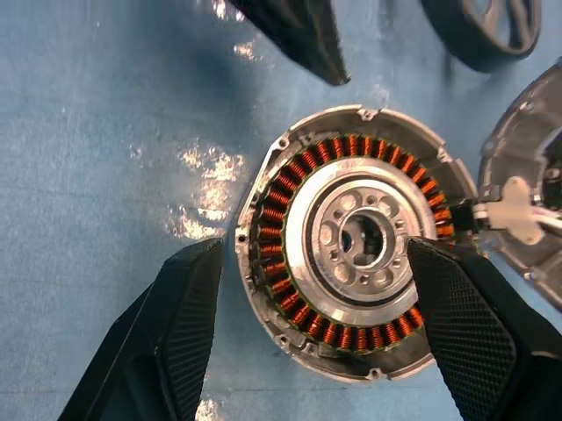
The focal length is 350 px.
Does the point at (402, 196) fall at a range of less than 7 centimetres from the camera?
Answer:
Nope
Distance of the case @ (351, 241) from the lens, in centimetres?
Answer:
12.3
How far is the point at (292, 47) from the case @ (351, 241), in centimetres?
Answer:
6.6
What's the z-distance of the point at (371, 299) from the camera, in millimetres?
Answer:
120
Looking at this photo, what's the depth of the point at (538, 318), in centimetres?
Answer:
6.3
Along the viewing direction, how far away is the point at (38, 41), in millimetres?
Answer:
127
